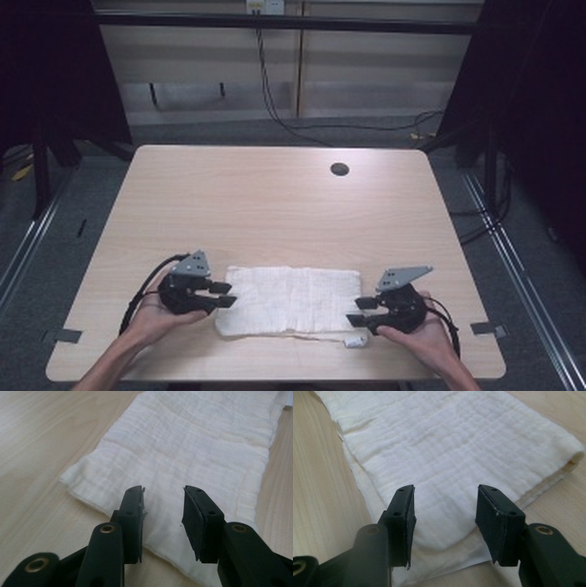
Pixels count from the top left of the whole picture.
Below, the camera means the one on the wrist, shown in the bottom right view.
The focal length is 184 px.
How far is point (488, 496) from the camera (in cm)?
8.6
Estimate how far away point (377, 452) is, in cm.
16.4
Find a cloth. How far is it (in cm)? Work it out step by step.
Pixel: (454, 441)
Edges: (361, 489), (539, 414)
Apparent size = √((539 − 361)² + (489 − 414)²) = 193 px
Actual size ≈ 15.9 cm
Distance from the camera = focal length × actual size ÷ apparent size = 184 × 15.9 ÷ 193 = 15.2 cm
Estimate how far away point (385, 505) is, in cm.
13.5
